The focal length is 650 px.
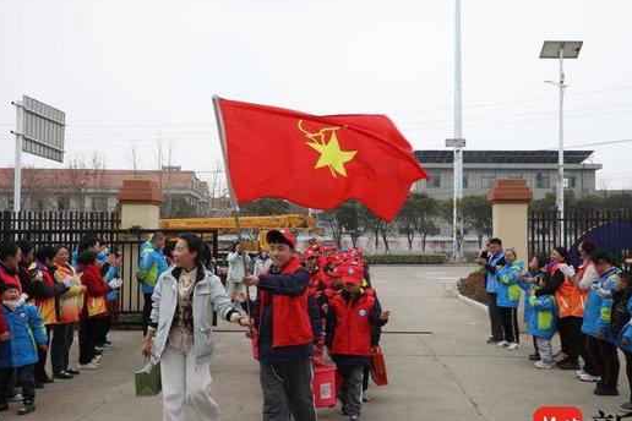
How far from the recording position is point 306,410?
5.24 m

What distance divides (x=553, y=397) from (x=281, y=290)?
13.8ft

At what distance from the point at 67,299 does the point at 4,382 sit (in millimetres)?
1643

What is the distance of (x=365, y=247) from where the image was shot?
55.1 meters

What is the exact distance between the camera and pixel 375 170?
6.27 meters

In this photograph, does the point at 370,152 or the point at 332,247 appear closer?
the point at 370,152

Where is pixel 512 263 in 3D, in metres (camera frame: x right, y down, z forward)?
(3.16, 0.86, 10.43)

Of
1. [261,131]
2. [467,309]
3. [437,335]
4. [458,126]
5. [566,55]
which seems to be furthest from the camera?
[458,126]

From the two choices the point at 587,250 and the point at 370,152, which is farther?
the point at 587,250

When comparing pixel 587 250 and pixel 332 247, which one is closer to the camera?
pixel 587 250

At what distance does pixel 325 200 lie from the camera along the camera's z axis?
5.87m

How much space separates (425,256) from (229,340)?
31.6 m

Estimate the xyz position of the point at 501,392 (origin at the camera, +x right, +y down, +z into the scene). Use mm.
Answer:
(2190, 2146, 7649)

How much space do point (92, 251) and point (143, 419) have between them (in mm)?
3167

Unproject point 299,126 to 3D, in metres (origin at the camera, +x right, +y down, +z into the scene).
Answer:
(-0.15, -0.79, 6.13)

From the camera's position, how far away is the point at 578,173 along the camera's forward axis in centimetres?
6727

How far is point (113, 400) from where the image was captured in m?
7.35

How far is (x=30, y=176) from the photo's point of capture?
3840cm

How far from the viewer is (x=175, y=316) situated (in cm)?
547

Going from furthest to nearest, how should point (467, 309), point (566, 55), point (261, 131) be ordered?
point (566, 55) → point (467, 309) → point (261, 131)

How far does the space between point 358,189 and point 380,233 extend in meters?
47.9

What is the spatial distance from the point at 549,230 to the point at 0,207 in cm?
4579

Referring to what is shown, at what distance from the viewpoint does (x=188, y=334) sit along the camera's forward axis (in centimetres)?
542
